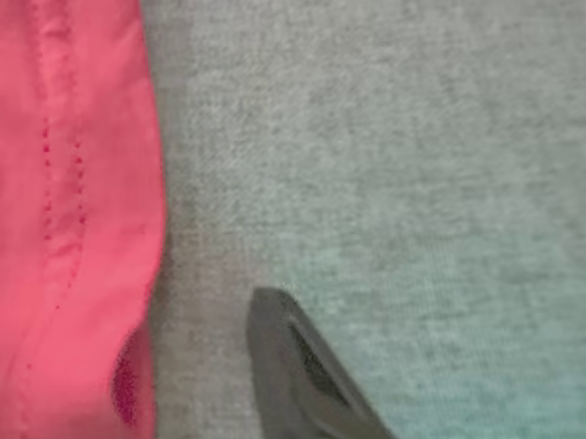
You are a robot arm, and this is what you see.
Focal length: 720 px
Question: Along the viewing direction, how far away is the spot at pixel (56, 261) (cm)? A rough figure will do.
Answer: 10

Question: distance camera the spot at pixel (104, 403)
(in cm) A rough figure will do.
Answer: 9

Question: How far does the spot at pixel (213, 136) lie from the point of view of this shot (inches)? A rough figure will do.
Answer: 5

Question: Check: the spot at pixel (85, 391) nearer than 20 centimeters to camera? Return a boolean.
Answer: True

